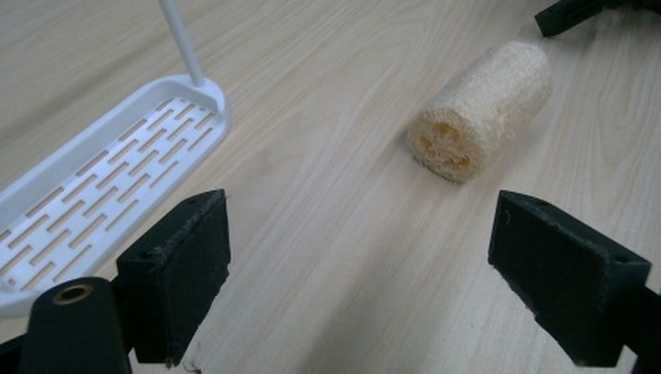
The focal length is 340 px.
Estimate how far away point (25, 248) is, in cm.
17.5
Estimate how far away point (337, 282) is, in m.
0.17
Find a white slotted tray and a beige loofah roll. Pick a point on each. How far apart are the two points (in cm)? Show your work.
White slotted tray: pixel (74, 206), depth ≈ 18.9 cm
Beige loofah roll: pixel (491, 97), depth ≈ 17.4 cm
Offset across the image ≈ 23.5 cm
Depth offset = 18.9 − 17.4 = 1.5 cm
Straight-line distance = √(offset across the image² + depth offset²) = √(23.5² + 1.5²) = 23.5 cm
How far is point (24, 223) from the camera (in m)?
0.18
